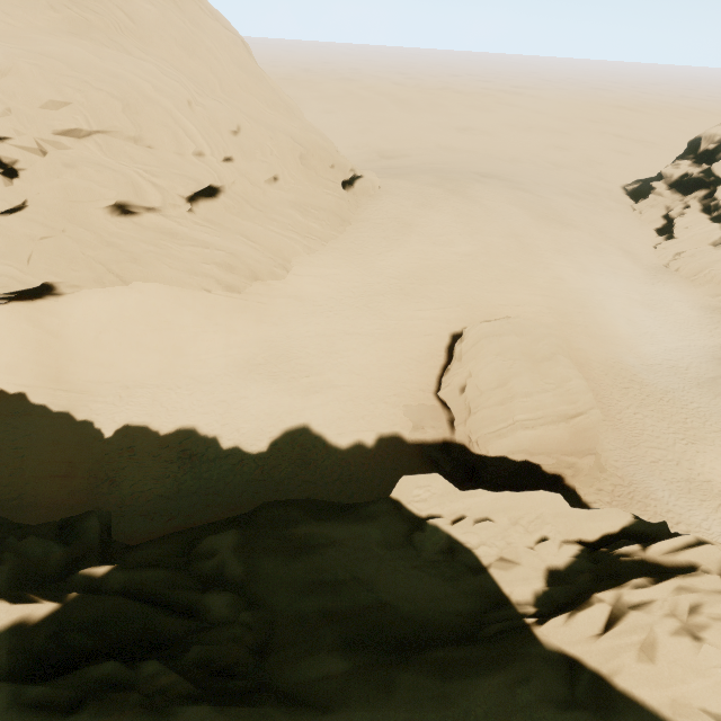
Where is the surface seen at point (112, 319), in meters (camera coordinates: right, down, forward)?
(-15.48, -2.56, 22.47)

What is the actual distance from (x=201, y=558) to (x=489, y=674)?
7233mm

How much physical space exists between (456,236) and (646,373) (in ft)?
63.8

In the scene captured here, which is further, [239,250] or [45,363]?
[239,250]

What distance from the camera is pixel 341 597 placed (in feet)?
30.7

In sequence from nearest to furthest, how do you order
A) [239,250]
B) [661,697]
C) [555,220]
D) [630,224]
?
[661,697], [239,250], [555,220], [630,224]

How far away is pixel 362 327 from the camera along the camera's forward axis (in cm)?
2595

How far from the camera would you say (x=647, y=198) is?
197 feet

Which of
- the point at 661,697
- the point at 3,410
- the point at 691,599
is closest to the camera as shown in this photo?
the point at 661,697

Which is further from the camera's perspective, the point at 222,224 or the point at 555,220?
the point at 555,220

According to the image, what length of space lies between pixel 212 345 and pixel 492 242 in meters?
27.0

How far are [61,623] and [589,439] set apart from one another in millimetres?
23220

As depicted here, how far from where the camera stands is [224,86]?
2719 centimetres

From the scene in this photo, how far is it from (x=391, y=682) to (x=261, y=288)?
23800 mm

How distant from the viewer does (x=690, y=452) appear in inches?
922

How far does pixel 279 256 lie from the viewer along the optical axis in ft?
92.1

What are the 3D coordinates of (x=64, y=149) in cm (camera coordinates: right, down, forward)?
(-1685, -1204, 2055)

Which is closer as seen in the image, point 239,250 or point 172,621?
point 172,621

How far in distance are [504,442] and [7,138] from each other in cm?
3074

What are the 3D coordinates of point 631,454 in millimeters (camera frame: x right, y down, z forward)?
(17803, 6181, 23688)

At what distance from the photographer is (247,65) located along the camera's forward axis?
28.5m

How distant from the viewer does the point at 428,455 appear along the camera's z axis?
71.1ft

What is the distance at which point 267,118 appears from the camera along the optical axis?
95.1ft
